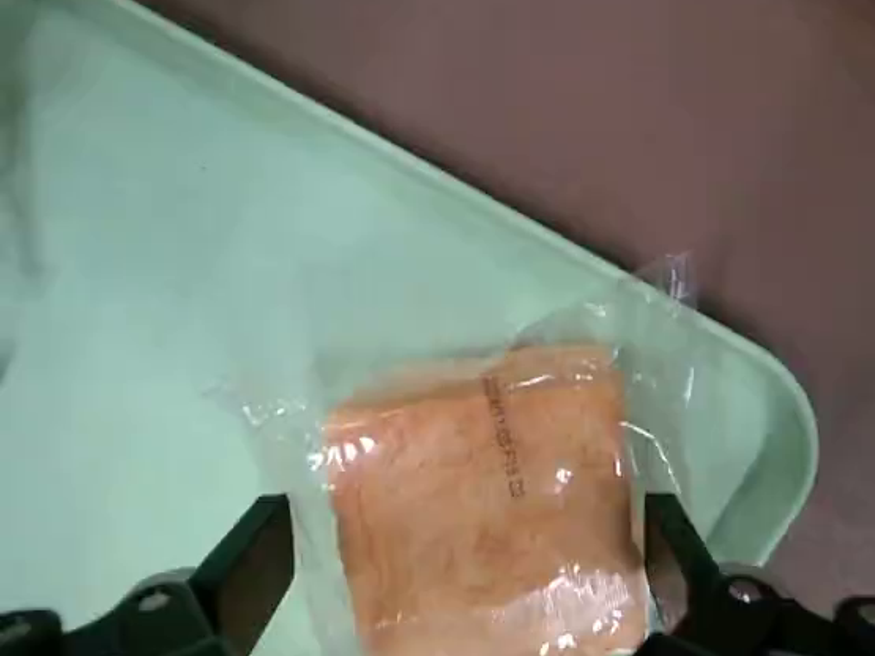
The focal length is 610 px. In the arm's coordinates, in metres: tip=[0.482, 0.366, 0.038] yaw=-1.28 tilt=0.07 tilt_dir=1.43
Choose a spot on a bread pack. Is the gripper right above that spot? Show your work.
Bread pack: at (489, 494)
Where the gripper would land: (473, 498)
Error right in the picture ≈ 0.005 m
Error up in the picture ≈ 0.005 m
Picture right, in the arm's axes = (cos(yaw), sin(yaw)) = (cos(-1.28), sin(-1.28)) = (0.287, -0.958)
Picture up, in the arm's axes = (-sin(yaw), cos(yaw)) = (0.958, 0.287)
Move = error right * picture right + error up * picture up = 0.005 * (0.287, -0.958) + 0.005 * (0.958, 0.287) = (0.006, -0.003) m
Goal = tip + move = (0.482, 0.366) + (0.006, -0.003) = (0.488, 0.363) m
Distance to move = sqrt(0.006^2 + (-0.003)^2) = 0.007 m
Lined up (within 0.02 m)? 0.007 < 0.02, so yes
